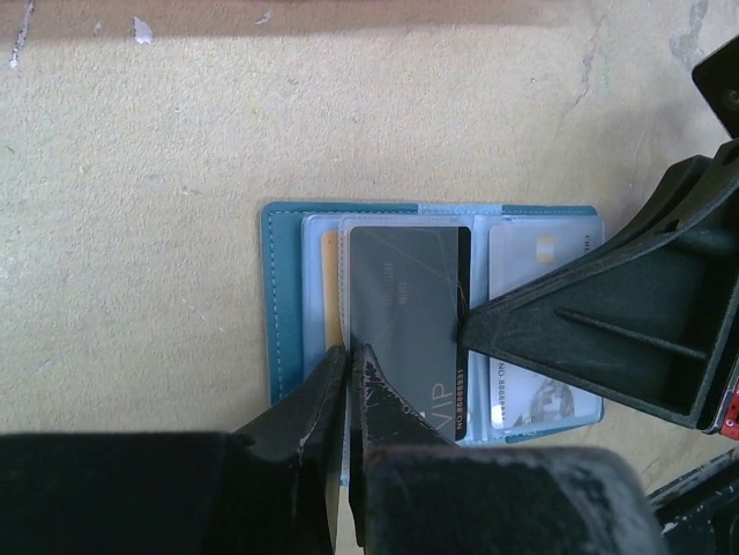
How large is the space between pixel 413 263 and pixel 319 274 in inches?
1.35

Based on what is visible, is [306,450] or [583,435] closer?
[306,450]

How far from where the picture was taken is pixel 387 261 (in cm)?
15.6

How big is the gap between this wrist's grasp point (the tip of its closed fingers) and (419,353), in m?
0.030

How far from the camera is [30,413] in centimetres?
12.4

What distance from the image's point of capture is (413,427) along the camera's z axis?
8.2 centimetres

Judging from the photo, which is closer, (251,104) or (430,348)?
(251,104)

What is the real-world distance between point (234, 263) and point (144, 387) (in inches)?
1.84

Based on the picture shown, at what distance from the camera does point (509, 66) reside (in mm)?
189

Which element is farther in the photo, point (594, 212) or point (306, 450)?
point (594, 212)

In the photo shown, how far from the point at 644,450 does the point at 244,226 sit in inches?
9.93

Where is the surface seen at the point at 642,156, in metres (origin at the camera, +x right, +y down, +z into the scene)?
(0.139, -0.065, 0.232)

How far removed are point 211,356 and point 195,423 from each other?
0.87 inches

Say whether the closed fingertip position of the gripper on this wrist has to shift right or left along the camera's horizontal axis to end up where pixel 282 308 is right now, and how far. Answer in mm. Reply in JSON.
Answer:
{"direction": "left", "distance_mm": 23}

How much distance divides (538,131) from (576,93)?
1.22 inches

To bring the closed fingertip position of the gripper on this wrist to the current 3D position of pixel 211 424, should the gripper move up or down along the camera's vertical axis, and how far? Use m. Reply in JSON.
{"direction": "down", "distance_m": 0.022}

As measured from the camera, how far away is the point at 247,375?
0.492ft

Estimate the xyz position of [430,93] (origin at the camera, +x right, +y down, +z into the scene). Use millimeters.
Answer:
(21, -72, 172)

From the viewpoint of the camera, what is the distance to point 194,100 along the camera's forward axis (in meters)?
0.136

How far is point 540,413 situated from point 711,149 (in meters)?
0.194

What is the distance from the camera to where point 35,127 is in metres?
0.119

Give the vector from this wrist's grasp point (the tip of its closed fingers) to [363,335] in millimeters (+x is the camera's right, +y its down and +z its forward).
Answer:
(4, -6, 7)

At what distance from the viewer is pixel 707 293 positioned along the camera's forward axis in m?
0.153

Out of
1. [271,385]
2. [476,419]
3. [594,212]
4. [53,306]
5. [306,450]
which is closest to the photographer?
[306,450]

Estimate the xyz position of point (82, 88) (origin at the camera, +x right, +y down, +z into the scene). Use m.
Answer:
(-0.081, -0.053, 0.123)

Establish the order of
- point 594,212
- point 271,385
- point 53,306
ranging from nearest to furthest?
point 53,306 → point 271,385 → point 594,212

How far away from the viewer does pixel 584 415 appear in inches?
8.02
